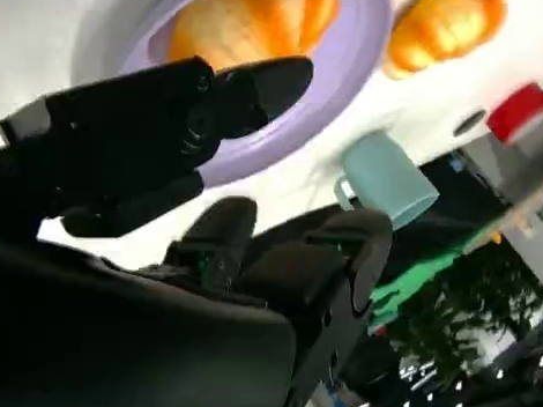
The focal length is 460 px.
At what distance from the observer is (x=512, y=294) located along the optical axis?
12.229 feet

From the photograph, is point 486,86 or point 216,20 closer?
point 216,20

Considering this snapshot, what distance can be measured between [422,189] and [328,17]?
0.275 meters

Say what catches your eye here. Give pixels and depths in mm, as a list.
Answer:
- plate (356, 41): 320 mm

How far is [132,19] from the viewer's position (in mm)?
223

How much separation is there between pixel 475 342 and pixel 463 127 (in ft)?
12.800

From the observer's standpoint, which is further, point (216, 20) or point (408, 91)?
point (408, 91)

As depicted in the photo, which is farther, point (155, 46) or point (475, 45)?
point (475, 45)

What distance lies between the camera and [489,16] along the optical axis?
0.336 meters

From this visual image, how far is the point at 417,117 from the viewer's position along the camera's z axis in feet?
1.747

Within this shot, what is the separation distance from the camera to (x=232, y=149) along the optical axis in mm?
360

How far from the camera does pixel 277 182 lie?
0.472 metres

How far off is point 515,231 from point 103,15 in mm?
2343

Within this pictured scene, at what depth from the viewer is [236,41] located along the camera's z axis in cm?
23.9

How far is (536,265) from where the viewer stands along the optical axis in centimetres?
212.2

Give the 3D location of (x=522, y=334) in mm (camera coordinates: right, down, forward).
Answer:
(2215, 1159, 3785)

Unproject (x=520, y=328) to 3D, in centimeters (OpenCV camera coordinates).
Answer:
(220.2, 111.2, 380.2)

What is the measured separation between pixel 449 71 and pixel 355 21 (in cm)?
21.1
